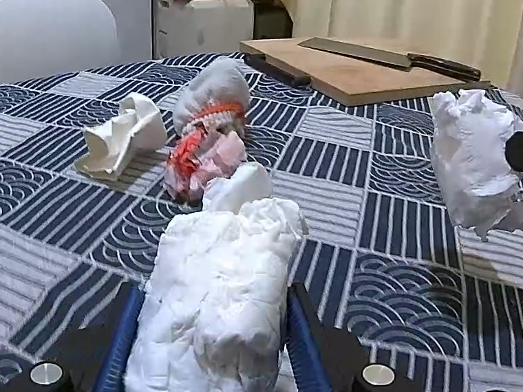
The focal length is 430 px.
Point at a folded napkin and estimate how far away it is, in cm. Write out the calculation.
Pixel: (125, 137)
Endpoints: (80, 171), (159, 110)
Size in pixels = √((159 - 80)² + (171 - 110)²) = 100 px
True size ≈ 7.9 cm
Depth = focal length × true size / size in pixels = 430 × 7.9 / 100 = 34.0 cm
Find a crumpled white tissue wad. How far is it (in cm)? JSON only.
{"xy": [211, 320], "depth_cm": 9.4}
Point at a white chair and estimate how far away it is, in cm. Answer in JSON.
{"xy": [35, 34], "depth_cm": 88.8}
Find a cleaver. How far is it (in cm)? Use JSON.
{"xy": [376, 54], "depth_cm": 61.1}
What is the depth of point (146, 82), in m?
0.514
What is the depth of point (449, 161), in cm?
19.1
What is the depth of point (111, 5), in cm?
148.3
